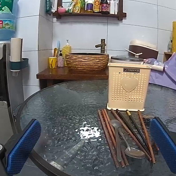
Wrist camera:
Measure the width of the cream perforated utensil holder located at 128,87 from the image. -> The cream perforated utensil holder located at 128,87: about 130 mm.
